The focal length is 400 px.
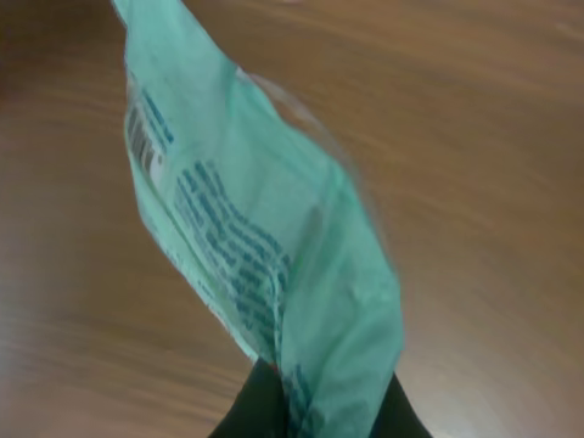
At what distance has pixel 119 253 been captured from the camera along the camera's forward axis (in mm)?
270

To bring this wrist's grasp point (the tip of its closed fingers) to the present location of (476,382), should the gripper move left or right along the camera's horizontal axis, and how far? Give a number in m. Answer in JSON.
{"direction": "right", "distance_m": 0.120}

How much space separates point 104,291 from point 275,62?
0.628ft

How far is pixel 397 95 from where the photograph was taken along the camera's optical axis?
26.5 cm

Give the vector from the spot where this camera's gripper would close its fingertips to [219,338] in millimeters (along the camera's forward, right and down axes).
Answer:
(172, -54, 45)

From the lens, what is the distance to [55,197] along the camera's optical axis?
0.892 ft

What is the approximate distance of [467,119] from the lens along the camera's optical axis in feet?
0.865

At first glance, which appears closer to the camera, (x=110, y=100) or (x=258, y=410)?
(x=258, y=410)

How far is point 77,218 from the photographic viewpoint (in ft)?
0.890

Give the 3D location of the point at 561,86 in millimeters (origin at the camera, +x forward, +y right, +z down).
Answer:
(262, 189, -93)

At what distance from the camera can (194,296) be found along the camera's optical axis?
10.55 inches

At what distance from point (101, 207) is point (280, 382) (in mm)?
238

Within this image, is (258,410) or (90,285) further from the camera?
(90,285)

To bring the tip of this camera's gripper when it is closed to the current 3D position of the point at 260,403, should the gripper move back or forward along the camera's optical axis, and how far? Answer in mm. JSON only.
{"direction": "back", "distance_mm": 30}

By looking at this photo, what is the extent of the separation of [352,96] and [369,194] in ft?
0.221

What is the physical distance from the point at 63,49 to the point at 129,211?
11.7 centimetres

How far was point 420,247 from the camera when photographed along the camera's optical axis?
0.263 metres

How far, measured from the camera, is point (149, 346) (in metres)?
0.269

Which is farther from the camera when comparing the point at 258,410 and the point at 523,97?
the point at 523,97

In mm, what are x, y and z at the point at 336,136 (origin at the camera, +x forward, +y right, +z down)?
(266, 31, -56)

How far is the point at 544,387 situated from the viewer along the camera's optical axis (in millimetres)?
259

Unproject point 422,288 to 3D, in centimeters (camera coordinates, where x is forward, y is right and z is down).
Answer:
(26.3, 8.9, 4.8)

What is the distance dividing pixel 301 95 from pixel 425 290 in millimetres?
157

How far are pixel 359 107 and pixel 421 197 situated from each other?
7.4 centimetres

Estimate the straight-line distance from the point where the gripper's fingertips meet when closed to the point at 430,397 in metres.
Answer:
0.208
